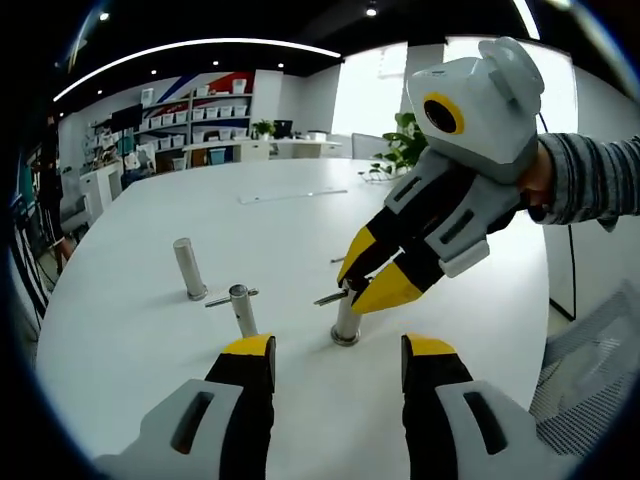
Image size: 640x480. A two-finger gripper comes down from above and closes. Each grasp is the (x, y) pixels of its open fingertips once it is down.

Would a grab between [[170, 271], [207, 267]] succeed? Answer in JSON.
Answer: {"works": true}

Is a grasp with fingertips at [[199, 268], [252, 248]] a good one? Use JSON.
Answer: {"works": false, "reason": "finger_hits_object"}

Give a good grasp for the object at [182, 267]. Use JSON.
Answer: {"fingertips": [[171, 275], [206, 263]]}

